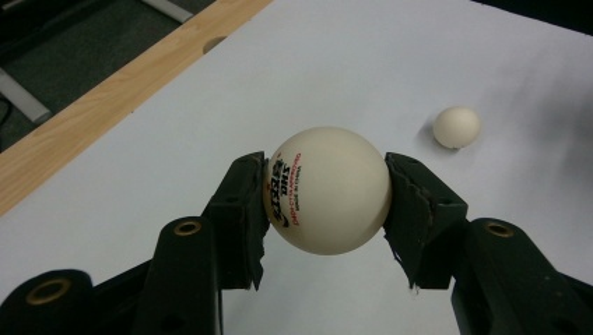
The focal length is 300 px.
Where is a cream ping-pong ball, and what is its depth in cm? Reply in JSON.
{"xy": [327, 219], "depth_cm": 8.2}
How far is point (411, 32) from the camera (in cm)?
38.8
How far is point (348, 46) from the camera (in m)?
0.379
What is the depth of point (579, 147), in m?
0.293
